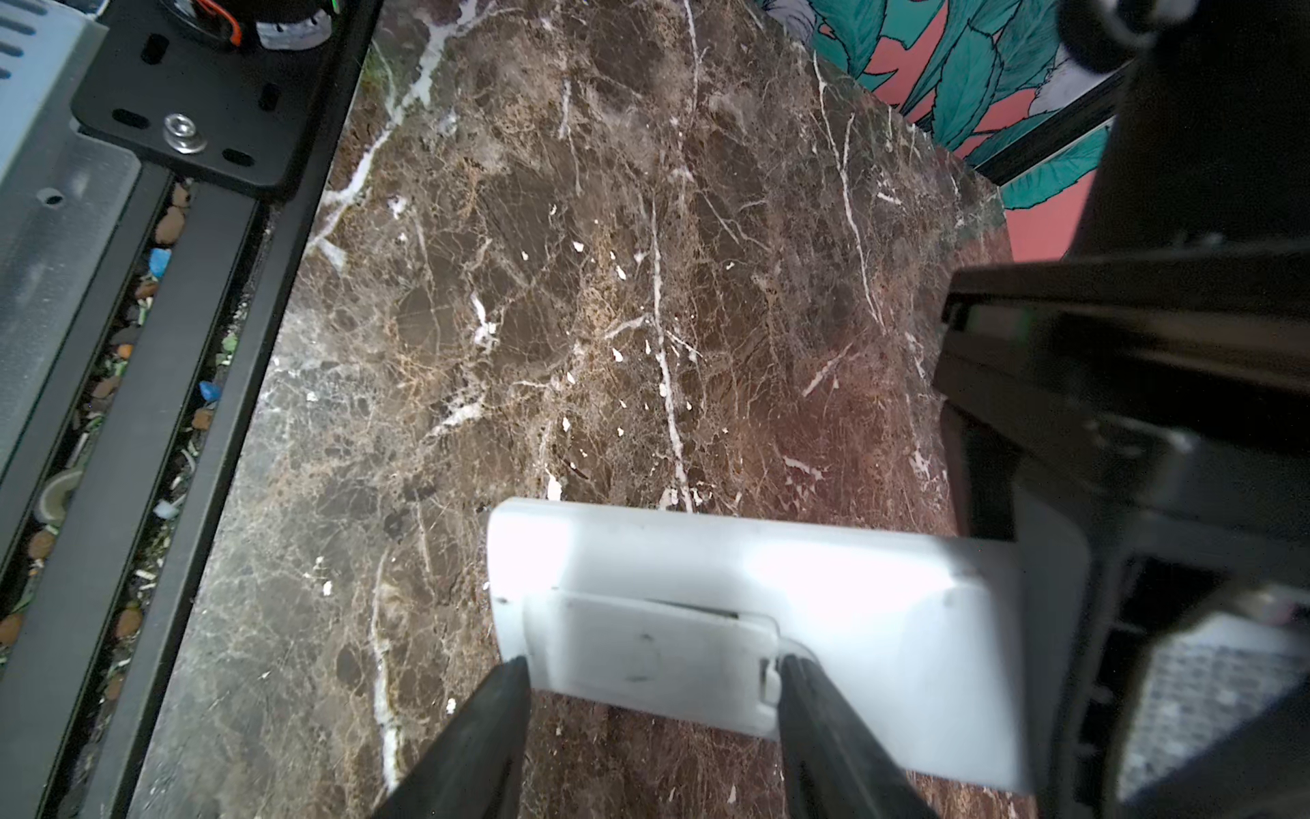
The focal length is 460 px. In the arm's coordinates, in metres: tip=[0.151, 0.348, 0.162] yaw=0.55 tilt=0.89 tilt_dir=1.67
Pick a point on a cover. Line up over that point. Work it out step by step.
Cover: at (681, 635)
Going straight down, the gripper lands at: (615, 674)
Gap right in the picture ≈ 0.009 m
Gap up in the picture ≈ 0.009 m
Picture right, in the arm's axes = (cos(yaw), sin(yaw)) = (cos(0.55), sin(0.55)) = (0.853, 0.523)
Picture up, in the arm's axes = (-sin(yaw), cos(yaw)) = (-0.523, 0.853)
Move = gap right * picture right + gap up * picture up = 0.009 * (0.853, 0.523) + 0.009 * (-0.523, 0.853) = (0.003, 0.012) m
New position = tip + move = (0.151, 0.348) + (0.003, 0.012) = (0.154, 0.360) m
Length of the move = sqrt(0.003^2 + 0.012^2) = 0.012 m
Lined up to begin with (within 0.02 m)? 0.012 < 0.02, so yes
